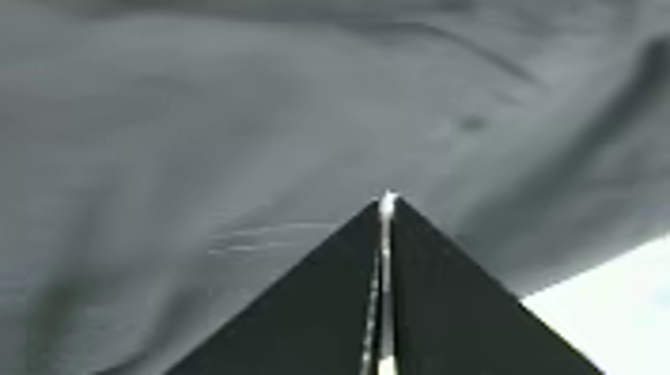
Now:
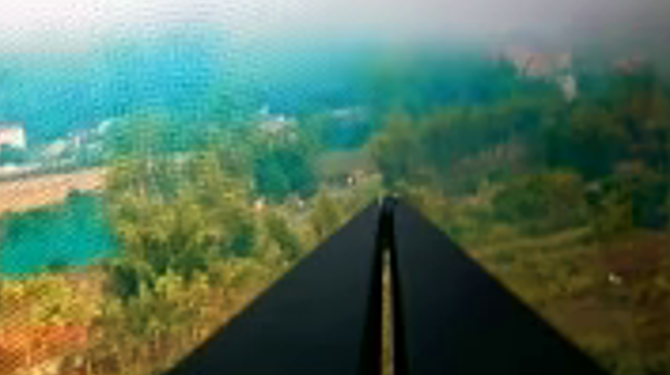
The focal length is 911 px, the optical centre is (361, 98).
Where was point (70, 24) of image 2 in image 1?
out of view
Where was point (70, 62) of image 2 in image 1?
out of view
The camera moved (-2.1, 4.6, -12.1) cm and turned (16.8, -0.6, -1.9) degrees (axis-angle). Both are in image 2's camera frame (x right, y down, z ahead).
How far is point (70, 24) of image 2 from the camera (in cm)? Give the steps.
In image 1: out of view, so can't triangulate
Depth by eye ≈ 29.3 cm
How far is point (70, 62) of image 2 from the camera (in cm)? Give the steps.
In image 1: out of view, so can't triangulate
Depth by eye ≈ 29.4 cm
